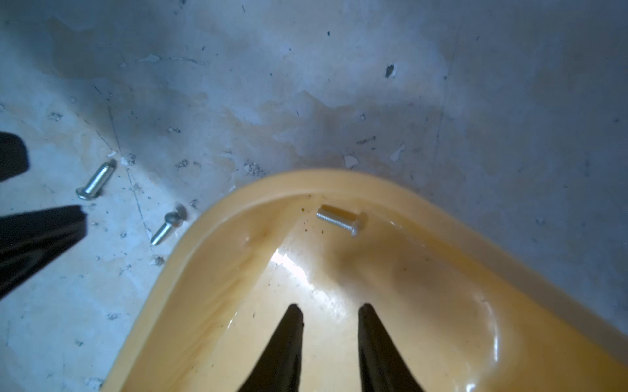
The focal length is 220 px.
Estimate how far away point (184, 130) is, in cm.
12.2
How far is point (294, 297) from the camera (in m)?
0.127
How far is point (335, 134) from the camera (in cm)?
11.4
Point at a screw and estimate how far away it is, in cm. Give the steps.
Location: (88, 192)
Edges: (81, 198), (116, 164)
Apparent span = √((116 - 81)² + (198 - 164)²) = 49 px
Physical span ≈ 3.0 cm
Distance = focal length × physical span / apparent span = 220 × 3.0 / 49 = 13.5 cm
